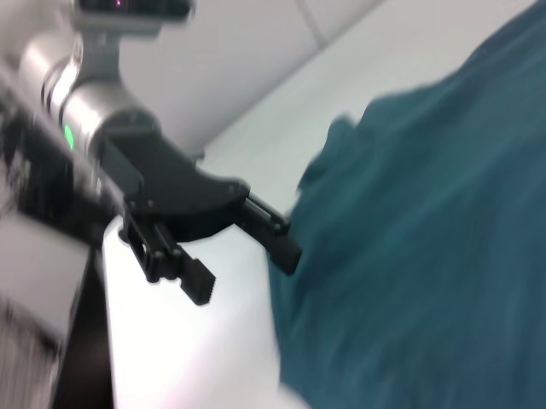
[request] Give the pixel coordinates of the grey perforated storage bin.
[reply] This photo doesn't show any grey perforated storage bin.
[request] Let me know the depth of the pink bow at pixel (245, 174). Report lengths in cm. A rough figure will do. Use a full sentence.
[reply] I'd need a view that shows the pink bow, and this one doesn't.
[request] How far back from the lens is the spot at pixel (374, 105)? Report lengths in cm. A rough figure will do. Use a full sentence.
[reply] The spot at pixel (374, 105) lies at roughly 56 cm from the camera.
